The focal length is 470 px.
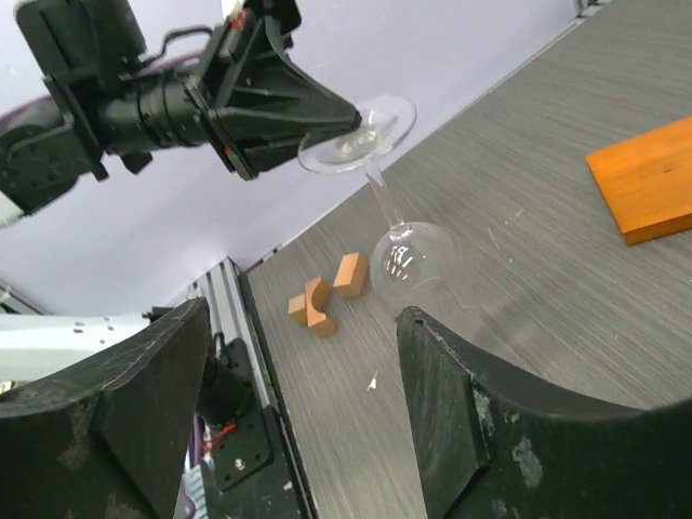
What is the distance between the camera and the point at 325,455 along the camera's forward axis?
450 millimetres

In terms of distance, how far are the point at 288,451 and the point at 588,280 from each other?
331 millimetres

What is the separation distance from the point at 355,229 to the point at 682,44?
44.1cm

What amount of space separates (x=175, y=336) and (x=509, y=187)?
1.699 feet

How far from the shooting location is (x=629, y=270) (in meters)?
0.420

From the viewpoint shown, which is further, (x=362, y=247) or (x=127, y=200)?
(x=127, y=200)

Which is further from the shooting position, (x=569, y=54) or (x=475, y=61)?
(x=475, y=61)

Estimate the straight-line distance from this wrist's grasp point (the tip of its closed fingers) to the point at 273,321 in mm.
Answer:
491

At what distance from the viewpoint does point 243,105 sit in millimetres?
290

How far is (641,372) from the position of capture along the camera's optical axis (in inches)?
14.26

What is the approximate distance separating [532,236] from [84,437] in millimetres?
494

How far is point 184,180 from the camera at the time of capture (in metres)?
0.706

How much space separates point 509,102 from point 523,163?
0.147m

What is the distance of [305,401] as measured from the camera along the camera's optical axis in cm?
50.7

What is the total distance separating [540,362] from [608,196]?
0.176 meters

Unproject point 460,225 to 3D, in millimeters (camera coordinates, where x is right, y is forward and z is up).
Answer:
(133, 564, 40)

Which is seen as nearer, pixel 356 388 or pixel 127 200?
pixel 356 388

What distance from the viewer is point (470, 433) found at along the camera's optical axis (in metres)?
0.083

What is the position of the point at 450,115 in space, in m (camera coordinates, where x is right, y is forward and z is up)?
(0.173, 0.799, 0.242)

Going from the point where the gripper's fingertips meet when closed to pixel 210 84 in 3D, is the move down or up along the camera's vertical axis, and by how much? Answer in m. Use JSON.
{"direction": "up", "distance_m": 0.124}

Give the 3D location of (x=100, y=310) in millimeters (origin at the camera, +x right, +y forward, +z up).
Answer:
(-421, 765, -88)

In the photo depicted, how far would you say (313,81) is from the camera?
289mm

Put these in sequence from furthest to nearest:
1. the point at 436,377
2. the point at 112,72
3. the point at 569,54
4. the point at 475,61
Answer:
the point at 475,61 → the point at 569,54 → the point at 112,72 → the point at 436,377

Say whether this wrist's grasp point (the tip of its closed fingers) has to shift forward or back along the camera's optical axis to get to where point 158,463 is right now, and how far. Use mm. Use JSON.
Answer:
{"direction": "back", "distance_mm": 50}

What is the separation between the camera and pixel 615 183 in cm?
46.2

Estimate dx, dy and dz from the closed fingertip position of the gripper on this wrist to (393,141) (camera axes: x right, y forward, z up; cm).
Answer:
(3.9, 9.5, 7.8)

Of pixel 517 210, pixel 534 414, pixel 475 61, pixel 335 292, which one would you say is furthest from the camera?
pixel 475 61
